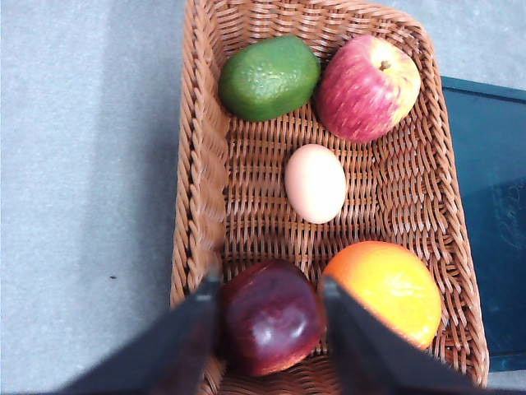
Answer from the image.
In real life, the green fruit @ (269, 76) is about 0.080 m long.
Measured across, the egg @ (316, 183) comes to 0.043 m.
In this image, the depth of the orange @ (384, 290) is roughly 0.225 m.
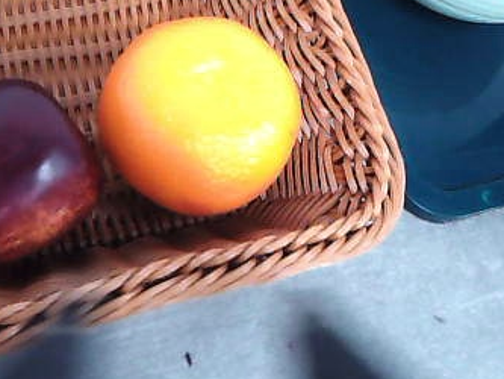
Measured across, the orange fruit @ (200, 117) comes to 0.074 m.
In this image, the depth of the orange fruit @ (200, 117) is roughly 0.239 m.
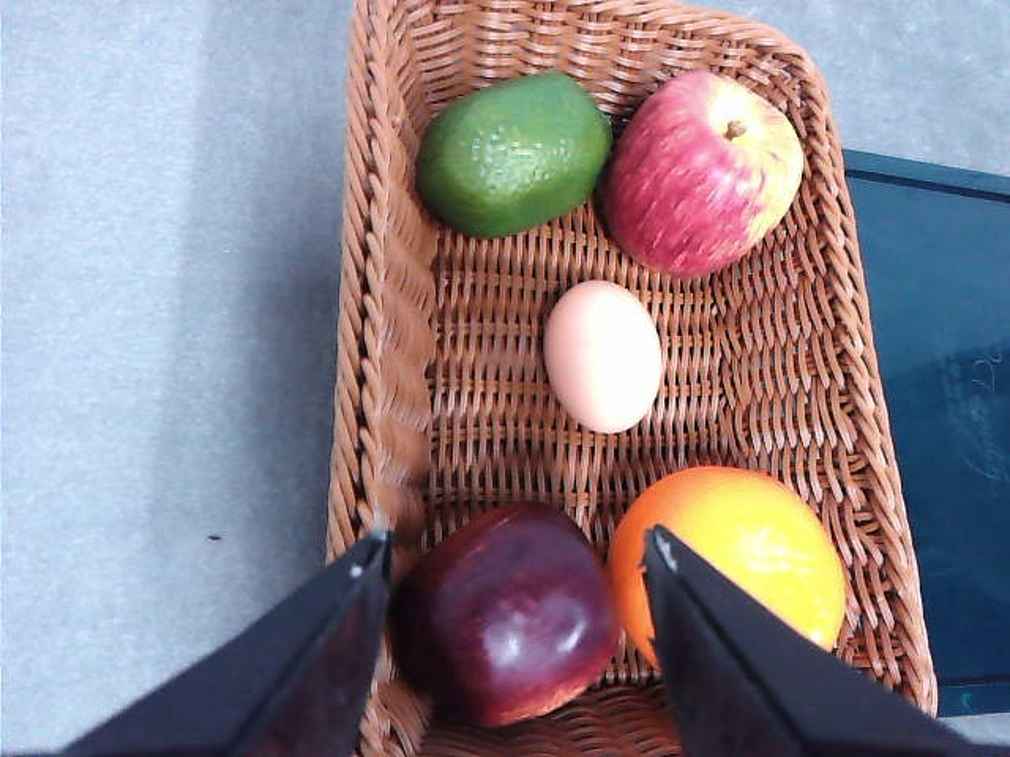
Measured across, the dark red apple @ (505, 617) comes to 0.067 m.
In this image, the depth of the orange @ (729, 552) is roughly 0.227 m.
